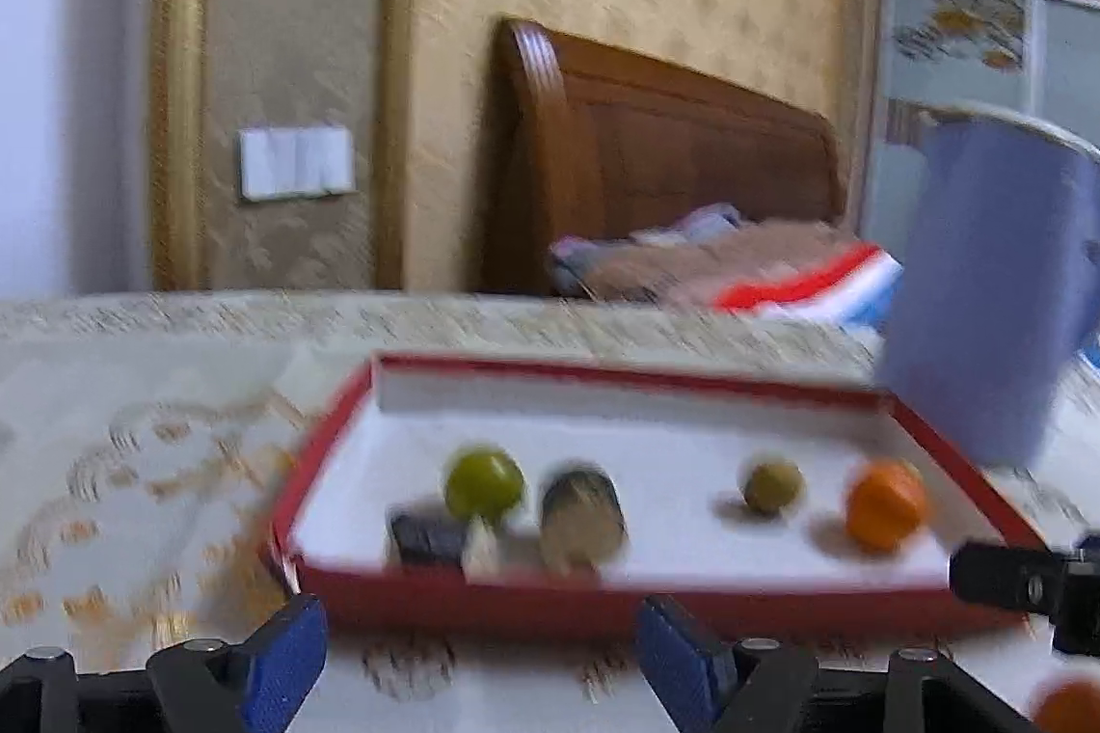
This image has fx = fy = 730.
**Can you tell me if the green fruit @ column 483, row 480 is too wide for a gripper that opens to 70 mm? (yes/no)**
No.

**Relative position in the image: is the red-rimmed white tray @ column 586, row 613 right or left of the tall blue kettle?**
left

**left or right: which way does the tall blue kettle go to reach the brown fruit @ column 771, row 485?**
left

